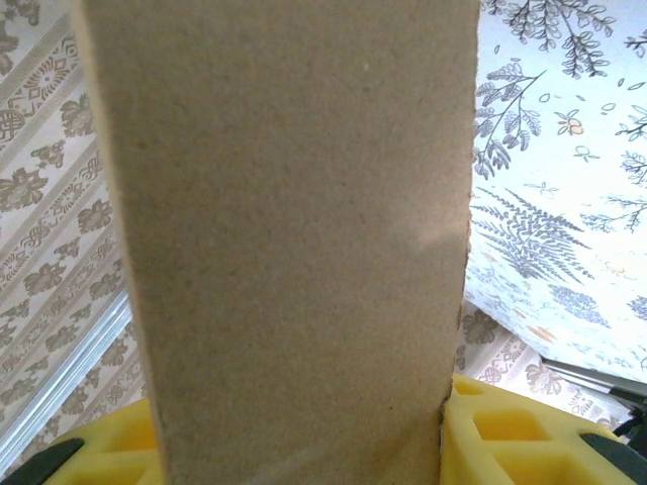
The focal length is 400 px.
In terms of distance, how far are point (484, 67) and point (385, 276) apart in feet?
0.46

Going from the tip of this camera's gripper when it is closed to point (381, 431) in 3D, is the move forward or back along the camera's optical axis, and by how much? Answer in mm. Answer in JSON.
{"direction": "back", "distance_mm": 24}

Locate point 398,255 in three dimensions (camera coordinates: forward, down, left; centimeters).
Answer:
(6.2, 0.2, -1.1)

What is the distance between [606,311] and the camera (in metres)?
0.30

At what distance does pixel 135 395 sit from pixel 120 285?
859 mm

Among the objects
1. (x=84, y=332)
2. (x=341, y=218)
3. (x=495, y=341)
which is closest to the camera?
(x=341, y=218)

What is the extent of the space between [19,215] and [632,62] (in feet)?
2.26

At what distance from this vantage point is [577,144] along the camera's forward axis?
164mm

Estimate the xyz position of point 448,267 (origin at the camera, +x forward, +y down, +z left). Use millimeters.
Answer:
(68, 4, -21)

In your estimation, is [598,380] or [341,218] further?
[598,380]

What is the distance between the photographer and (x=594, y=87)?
13.5 cm

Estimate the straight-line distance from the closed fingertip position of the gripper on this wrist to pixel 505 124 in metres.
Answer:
0.16

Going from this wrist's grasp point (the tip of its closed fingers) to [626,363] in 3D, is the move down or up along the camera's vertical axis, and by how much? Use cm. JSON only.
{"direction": "down", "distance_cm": 7.9}

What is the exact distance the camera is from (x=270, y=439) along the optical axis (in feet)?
0.20

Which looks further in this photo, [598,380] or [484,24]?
[598,380]

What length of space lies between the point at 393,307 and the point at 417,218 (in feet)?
0.05

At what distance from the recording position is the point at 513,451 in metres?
0.06

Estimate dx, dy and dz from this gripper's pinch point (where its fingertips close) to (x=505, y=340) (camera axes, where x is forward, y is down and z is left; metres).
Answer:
(0.647, 0.149, -0.337)

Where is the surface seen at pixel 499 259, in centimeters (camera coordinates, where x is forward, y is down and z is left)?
(37.0, 1.6, -16.3)

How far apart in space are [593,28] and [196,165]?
0.13 metres

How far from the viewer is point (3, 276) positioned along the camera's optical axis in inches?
23.53

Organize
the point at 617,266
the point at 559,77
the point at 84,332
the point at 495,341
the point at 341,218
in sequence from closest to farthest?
1. the point at 341,218
2. the point at 559,77
3. the point at 617,266
4. the point at 495,341
5. the point at 84,332

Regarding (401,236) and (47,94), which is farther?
(47,94)

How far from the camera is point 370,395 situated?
0.217ft

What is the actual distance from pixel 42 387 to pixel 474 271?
0.92 metres

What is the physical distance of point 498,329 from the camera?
0.75m

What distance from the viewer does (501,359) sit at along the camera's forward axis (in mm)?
734
